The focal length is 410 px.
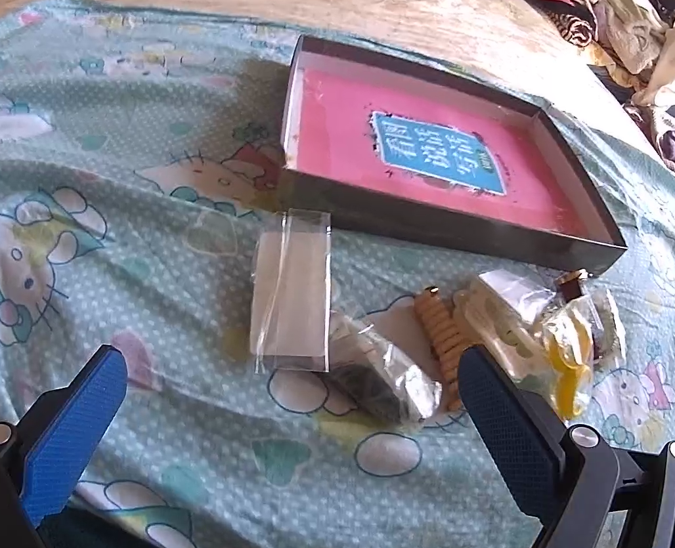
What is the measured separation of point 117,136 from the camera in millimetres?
261

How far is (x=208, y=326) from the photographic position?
0.204 m

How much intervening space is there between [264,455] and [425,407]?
3.27 inches

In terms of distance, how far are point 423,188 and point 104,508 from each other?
0.300 meters

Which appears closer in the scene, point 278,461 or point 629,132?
point 278,461

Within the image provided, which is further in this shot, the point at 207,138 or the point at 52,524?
the point at 207,138

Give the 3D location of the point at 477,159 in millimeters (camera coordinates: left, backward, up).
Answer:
(-134, -354, 104)

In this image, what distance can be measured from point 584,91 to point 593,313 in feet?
2.267

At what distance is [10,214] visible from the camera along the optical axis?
0.190 metres

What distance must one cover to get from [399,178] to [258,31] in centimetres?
27.5

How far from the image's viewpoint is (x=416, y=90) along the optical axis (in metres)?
0.403

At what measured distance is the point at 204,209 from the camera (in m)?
0.221

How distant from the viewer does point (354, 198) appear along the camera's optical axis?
23.6cm

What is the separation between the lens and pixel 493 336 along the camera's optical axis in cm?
22.7

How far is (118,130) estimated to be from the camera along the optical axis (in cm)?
26.5

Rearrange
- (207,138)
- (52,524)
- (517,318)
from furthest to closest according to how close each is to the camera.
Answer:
(207,138)
(517,318)
(52,524)

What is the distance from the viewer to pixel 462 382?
0.368 feet

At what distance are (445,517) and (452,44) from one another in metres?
0.654

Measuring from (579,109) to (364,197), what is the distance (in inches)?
24.09

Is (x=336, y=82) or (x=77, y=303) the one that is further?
(x=336, y=82)

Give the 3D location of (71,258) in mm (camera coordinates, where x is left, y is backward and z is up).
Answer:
(151, -195, 6)

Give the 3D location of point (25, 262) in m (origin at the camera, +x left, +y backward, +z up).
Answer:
(0.180, -0.185, 0.003)

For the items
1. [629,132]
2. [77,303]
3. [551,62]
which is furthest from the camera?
[551,62]
